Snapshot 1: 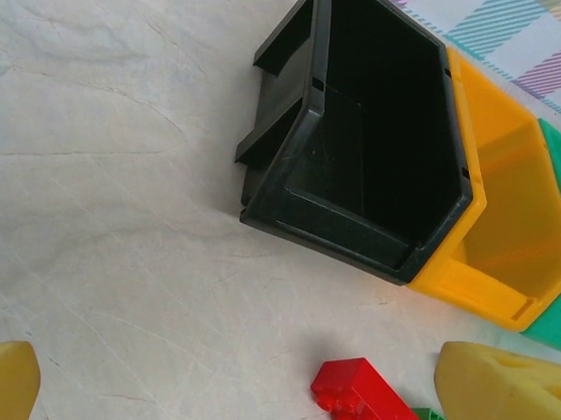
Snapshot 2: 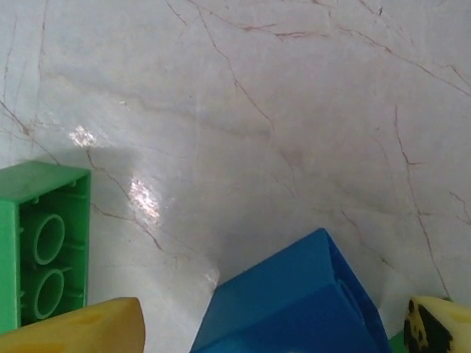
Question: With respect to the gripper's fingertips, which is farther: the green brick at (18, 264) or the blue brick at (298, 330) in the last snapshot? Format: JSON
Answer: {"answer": "green brick"}

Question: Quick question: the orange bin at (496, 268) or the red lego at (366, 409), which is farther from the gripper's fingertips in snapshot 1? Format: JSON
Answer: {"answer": "orange bin"}

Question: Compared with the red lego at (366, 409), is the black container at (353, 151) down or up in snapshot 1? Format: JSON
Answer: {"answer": "up"}

